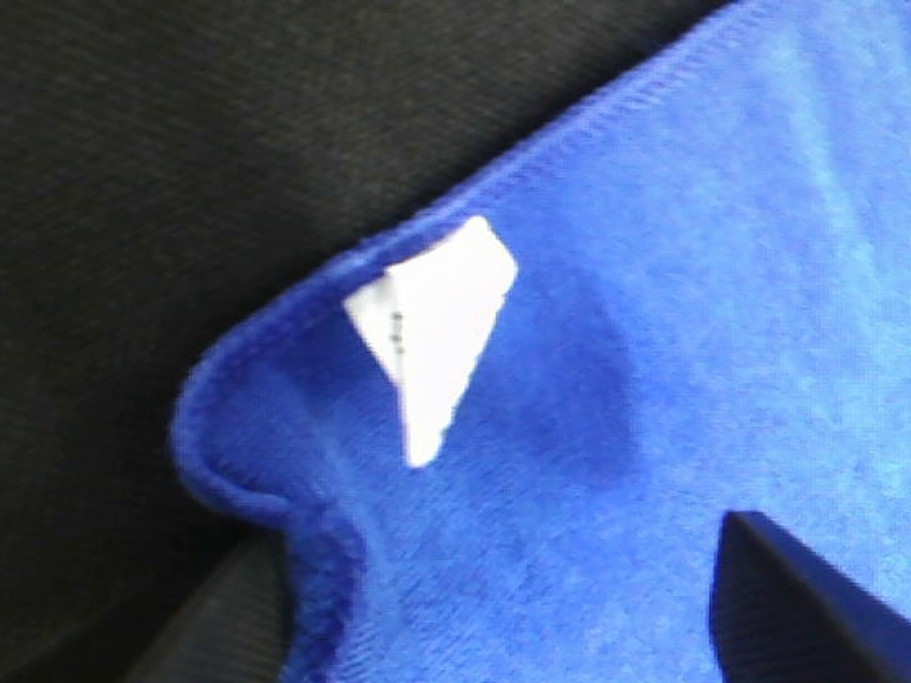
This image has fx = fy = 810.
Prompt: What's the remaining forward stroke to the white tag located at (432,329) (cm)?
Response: 1.5 centimeters.

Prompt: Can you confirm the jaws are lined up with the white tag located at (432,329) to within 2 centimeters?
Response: No.

